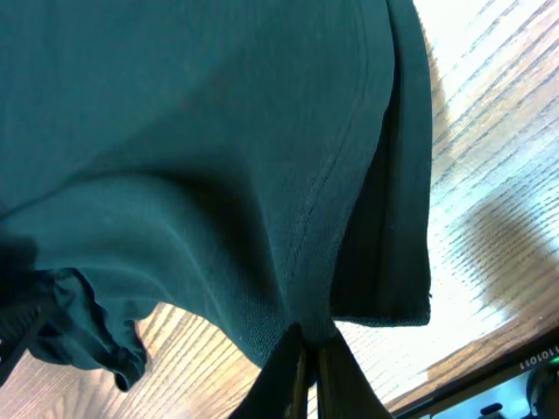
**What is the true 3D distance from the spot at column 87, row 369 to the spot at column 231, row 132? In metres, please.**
Around 0.305 m, point to point.

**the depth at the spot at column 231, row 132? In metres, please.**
0.260 m.

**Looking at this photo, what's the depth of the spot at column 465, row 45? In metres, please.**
Its depth is about 0.210 m.

